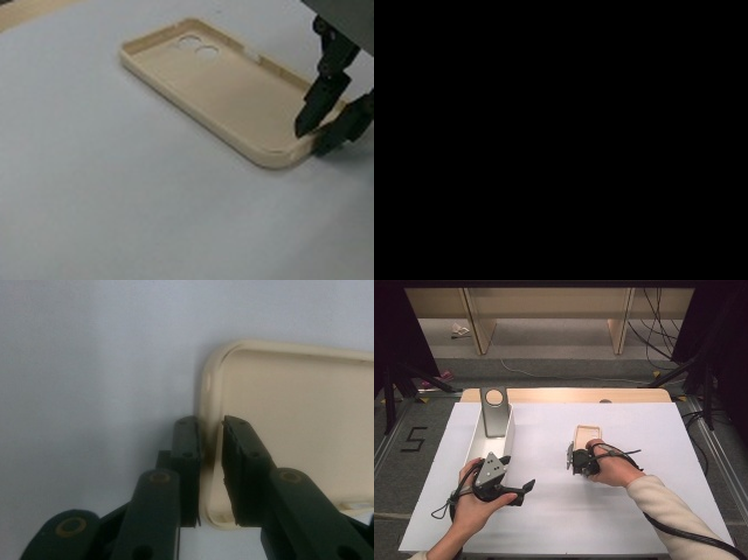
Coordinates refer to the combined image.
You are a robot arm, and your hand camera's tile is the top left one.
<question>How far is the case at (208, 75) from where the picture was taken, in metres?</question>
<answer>Estimated at 0.353m.</answer>
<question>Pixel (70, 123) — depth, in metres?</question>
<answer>0.313m or so.</answer>
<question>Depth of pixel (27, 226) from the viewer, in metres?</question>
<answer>The depth is 0.246m.</answer>
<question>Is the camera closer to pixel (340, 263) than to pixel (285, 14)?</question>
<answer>Yes</answer>
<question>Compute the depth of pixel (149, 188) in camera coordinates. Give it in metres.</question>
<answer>0.267m, roughly.</answer>
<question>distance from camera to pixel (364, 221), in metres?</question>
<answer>The camera is 0.247m from pixel (364, 221).</answer>
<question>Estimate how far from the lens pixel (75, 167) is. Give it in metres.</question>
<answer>That's 0.281m.</answer>
